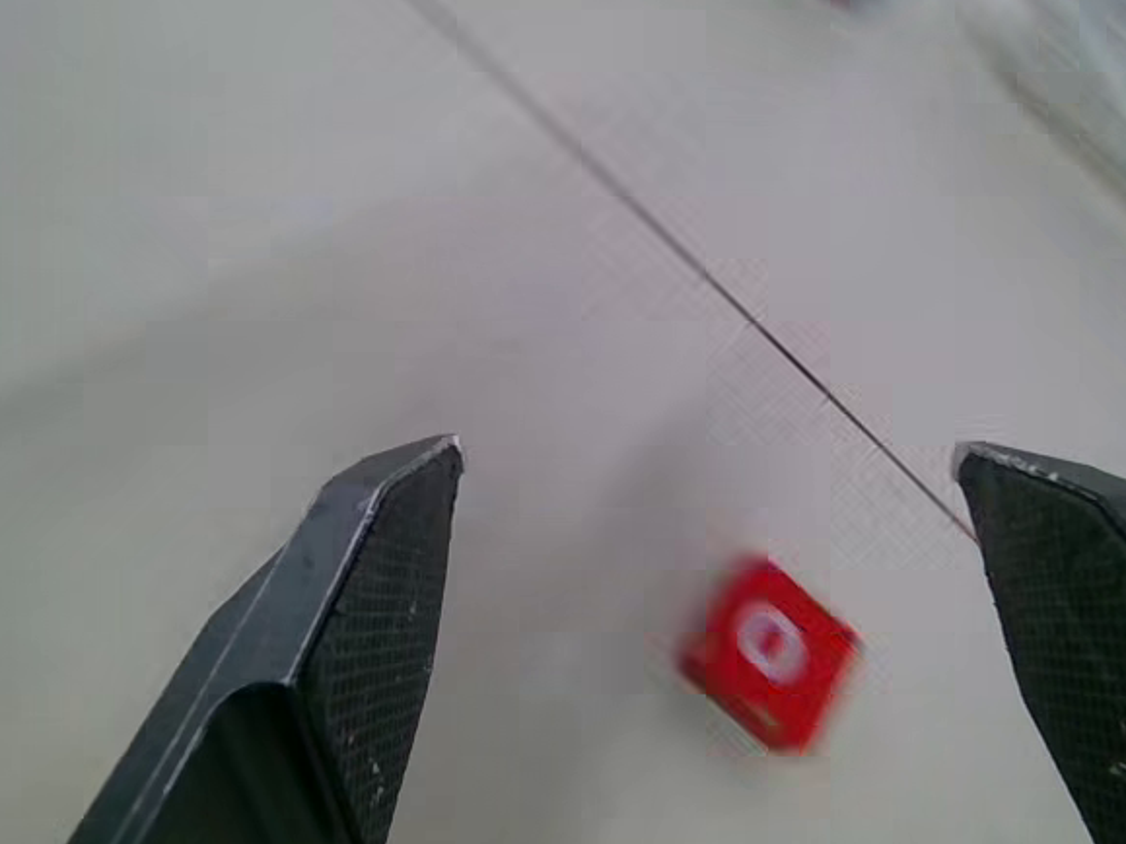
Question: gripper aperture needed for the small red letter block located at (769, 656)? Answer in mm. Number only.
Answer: 28

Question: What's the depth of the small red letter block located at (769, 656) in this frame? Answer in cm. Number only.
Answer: 14.7

